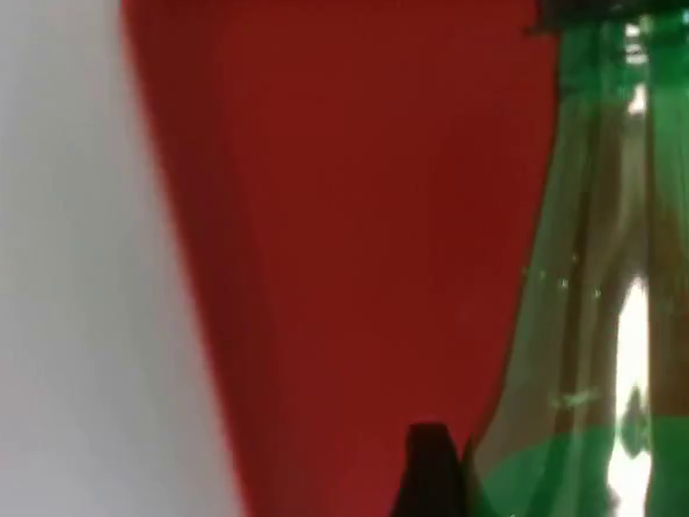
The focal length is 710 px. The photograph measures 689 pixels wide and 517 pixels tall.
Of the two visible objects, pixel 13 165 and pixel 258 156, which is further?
pixel 258 156

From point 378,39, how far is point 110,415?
0.692 ft

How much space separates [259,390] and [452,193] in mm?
134

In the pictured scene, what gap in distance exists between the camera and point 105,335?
287 millimetres

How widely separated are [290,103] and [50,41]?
103mm

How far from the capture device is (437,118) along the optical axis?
35.1 cm

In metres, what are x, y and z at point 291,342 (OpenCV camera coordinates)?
(-0.023, 0.037, 0.306)

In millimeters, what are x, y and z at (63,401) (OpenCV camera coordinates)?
(-109, 56, 277)

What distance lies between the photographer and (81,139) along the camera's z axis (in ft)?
0.981

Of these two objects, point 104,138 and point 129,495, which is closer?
point 129,495

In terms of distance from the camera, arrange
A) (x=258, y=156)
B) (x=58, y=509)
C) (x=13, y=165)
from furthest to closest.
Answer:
(x=258, y=156), (x=13, y=165), (x=58, y=509)

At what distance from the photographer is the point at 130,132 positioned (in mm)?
306

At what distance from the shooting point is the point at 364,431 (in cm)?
30.7

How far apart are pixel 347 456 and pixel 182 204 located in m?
0.128

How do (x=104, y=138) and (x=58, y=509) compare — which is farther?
(x=104, y=138)

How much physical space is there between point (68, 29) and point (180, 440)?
0.583 feet

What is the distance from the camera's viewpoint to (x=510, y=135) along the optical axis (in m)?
0.363

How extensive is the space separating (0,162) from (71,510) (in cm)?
13.9

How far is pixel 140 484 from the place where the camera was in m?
0.278

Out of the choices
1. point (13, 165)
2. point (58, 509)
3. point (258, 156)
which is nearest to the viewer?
point (58, 509)

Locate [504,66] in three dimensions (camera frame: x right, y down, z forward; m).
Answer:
(0.082, -0.098, 0.369)

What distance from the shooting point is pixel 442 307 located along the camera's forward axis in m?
0.333

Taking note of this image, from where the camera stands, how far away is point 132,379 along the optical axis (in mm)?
286
